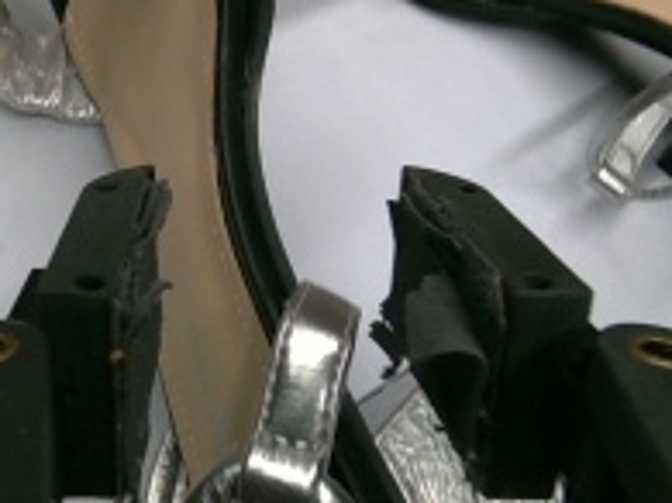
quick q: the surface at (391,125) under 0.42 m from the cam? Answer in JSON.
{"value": true}
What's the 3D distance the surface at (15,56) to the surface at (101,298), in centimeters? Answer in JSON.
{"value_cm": 14.7}
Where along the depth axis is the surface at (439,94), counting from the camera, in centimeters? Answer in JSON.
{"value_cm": 26.4}
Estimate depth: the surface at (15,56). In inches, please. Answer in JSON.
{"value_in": 7.5}
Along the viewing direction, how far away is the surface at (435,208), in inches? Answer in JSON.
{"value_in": 4.0}
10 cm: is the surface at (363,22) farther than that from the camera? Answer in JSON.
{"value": true}
